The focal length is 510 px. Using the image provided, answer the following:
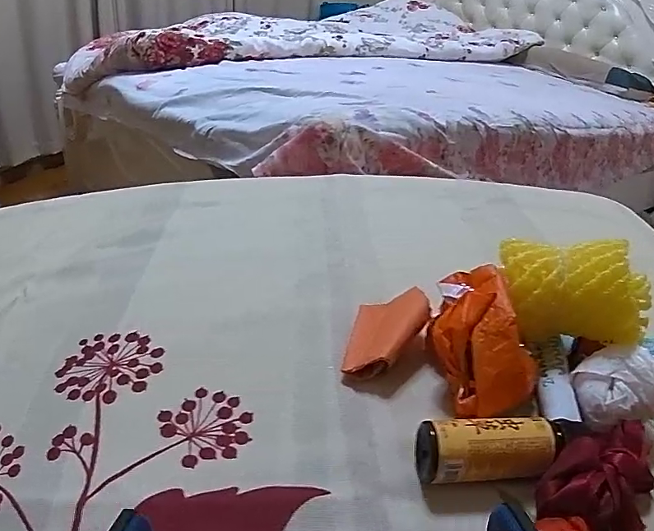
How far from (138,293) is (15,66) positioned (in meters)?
2.626

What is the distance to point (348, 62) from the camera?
131.1 cm

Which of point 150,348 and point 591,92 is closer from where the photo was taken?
point 150,348

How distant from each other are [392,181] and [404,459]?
301 mm

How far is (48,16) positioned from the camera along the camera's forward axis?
2126 mm

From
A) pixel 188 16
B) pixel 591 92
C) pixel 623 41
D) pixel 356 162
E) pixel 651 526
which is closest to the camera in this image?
pixel 651 526

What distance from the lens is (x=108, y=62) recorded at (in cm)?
124.9

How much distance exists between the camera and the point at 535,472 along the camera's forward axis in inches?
6.58

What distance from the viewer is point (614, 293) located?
0.642 ft

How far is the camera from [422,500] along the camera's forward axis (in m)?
0.167

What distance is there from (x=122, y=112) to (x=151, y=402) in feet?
3.579

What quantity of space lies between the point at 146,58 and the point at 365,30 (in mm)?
1270

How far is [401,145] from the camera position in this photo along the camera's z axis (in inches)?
25.93

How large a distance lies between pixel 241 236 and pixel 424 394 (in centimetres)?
18.2

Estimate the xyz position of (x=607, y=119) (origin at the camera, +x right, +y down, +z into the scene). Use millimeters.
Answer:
(726, -426, 1158)

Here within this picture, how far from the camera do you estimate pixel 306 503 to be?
0.538 feet

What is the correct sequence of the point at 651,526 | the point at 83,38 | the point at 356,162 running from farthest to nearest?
the point at 83,38
the point at 356,162
the point at 651,526

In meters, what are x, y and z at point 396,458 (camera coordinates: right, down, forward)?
(0.027, 0.074, 0.184)

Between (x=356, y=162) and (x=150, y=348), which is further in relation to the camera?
(x=356, y=162)

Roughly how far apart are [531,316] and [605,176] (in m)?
1.206

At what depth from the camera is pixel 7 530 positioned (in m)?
0.142

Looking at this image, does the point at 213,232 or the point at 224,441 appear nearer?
the point at 224,441

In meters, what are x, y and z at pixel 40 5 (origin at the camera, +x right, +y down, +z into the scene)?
(-1.427, -1.458, 2.076)
